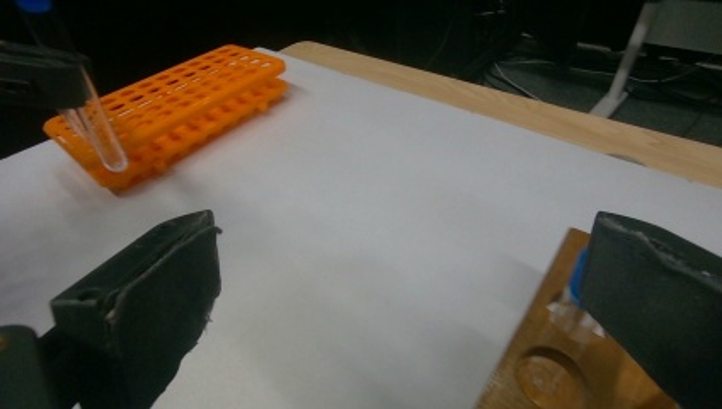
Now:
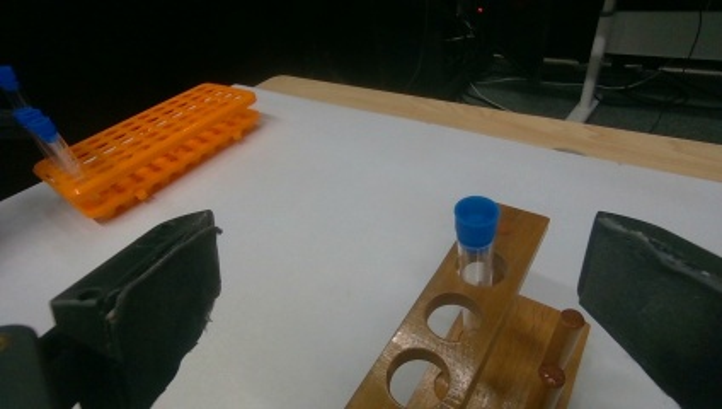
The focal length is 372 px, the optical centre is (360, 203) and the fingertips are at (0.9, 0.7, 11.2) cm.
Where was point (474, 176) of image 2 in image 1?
[523, 180]
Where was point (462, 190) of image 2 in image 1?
[510, 195]
